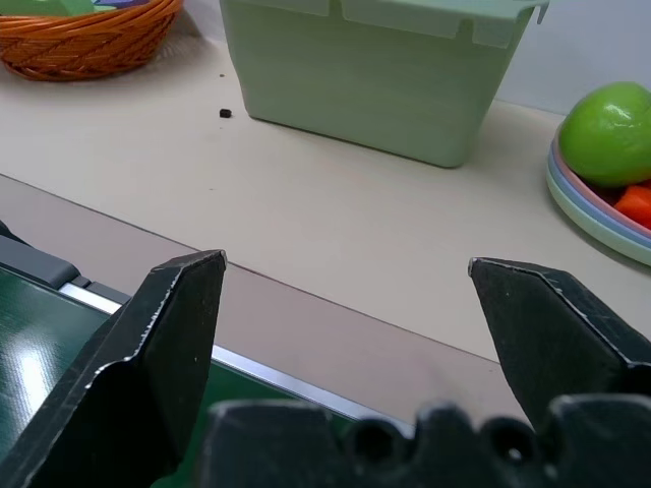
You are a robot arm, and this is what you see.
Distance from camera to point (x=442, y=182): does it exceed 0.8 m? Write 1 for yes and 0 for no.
0
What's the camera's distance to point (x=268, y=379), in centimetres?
14.9 cm
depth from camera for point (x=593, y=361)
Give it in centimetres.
6.2 cm
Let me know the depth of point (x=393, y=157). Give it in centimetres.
37.9 cm
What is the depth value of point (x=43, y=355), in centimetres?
14.4 cm
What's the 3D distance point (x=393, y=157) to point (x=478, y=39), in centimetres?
13.1 cm
